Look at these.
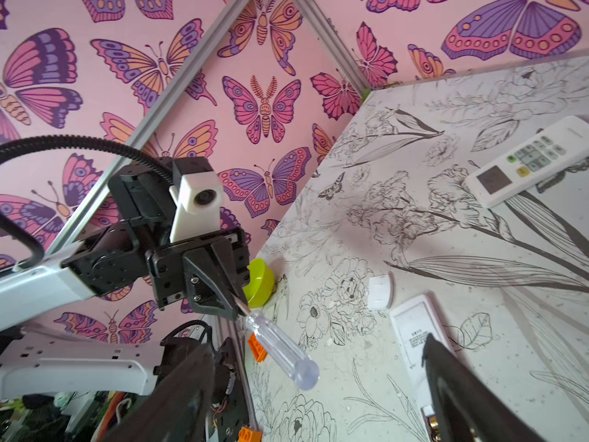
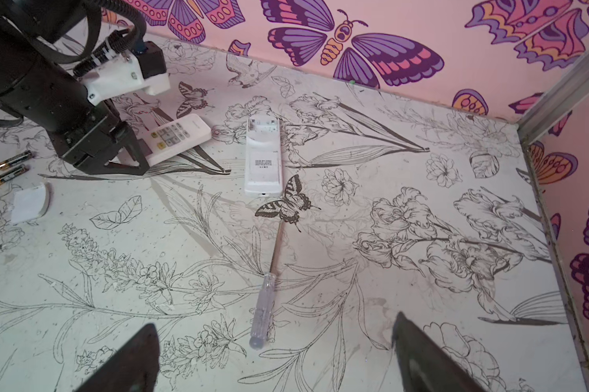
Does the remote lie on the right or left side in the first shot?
right
